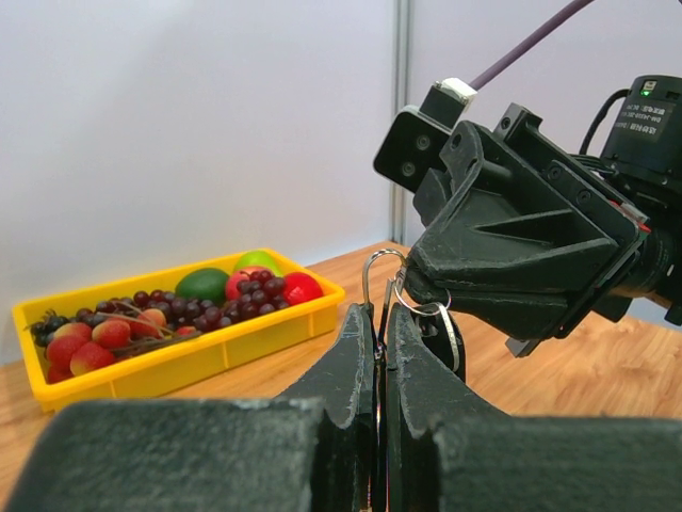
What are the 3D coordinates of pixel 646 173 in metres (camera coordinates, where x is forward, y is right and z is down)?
(0.222, 0.157, -0.043)

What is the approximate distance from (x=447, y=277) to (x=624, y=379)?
21.63 inches

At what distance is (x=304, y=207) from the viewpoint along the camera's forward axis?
0.921 metres

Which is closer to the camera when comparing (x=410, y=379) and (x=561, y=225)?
(x=410, y=379)

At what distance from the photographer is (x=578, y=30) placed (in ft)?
2.351

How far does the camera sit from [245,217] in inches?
33.00

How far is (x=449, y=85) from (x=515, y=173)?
9.8 centimetres

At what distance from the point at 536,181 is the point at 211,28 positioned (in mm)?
677

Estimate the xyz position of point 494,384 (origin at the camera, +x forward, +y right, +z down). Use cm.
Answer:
(54.9, 18.9, 15.8)

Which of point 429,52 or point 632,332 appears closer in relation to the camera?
point 632,332

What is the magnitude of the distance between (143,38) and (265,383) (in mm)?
498

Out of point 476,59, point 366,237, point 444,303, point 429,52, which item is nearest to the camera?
point 444,303

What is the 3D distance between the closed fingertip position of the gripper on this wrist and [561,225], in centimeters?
8.0

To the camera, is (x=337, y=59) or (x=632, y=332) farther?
(x=337, y=59)

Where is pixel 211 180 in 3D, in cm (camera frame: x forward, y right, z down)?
(78.0, -21.0, -12.3)

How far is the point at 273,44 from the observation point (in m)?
0.792

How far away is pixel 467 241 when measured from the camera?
5.84 inches

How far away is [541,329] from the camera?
0.173m

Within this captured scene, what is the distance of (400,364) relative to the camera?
0.307ft

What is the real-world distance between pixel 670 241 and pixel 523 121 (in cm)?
11.5

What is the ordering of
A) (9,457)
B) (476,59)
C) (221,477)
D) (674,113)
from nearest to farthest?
1. (221,477)
2. (674,113)
3. (9,457)
4. (476,59)

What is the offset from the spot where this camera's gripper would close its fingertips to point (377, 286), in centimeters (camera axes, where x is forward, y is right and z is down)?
(68.4, 5.5, 3.6)

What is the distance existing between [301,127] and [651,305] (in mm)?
689

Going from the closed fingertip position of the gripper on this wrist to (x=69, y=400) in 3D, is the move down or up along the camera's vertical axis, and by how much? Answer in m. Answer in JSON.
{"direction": "down", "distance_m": 0.126}

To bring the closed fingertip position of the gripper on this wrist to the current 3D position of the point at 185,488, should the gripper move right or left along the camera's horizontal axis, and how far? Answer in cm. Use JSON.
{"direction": "left", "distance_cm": 2.4}

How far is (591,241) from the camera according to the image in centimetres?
15.3

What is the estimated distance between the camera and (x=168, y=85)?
701 mm
